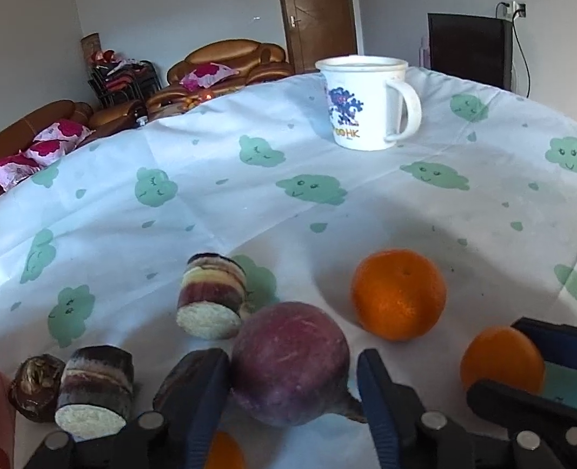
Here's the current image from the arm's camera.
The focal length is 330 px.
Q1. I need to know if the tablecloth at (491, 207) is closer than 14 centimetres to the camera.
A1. no

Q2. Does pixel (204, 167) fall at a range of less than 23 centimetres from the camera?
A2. no

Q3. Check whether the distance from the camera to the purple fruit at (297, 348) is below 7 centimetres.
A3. no

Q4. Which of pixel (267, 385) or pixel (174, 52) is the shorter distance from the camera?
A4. pixel (267, 385)

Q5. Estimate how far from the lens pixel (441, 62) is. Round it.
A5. 156 centimetres

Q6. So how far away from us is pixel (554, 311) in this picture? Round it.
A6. 15 centimetres

